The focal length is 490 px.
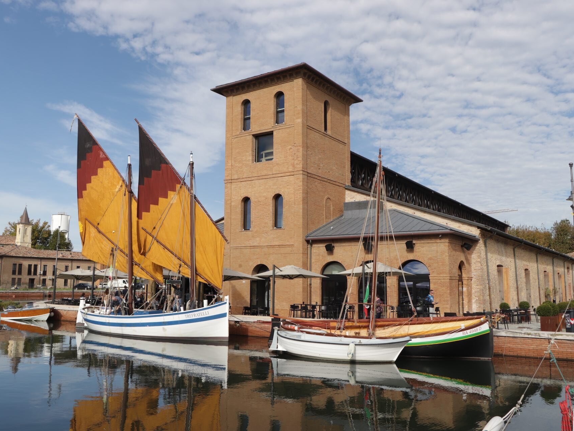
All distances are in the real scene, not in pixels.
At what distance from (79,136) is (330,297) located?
66.0 feet

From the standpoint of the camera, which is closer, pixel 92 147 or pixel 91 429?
pixel 91 429

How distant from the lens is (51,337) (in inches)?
1058

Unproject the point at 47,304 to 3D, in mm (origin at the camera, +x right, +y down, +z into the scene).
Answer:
(-18402, 6850, 37169)

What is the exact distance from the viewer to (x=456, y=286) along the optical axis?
2590cm

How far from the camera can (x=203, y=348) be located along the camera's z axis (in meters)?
22.8

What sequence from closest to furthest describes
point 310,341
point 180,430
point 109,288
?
1. point 180,430
2. point 310,341
3. point 109,288

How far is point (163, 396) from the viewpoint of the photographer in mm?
12787

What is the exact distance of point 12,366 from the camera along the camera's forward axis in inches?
691

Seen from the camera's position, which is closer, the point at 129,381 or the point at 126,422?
the point at 126,422

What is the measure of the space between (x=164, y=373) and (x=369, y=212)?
18.8m

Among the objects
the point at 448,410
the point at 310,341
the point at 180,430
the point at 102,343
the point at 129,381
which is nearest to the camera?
the point at 180,430

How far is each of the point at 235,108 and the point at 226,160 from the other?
3555mm

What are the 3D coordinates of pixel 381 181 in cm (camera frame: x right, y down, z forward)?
(441, -159, 2285)

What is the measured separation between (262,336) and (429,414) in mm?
15139

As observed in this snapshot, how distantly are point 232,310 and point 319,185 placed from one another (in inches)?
388

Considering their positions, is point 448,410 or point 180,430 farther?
point 448,410

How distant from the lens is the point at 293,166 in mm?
30262

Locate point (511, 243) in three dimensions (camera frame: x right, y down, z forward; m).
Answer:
(14.48, 1.81, 31.82)

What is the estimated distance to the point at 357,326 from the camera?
2064 centimetres

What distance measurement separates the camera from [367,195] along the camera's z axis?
32979 millimetres

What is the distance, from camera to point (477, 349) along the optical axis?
1889 cm

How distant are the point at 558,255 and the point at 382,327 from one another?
30704mm
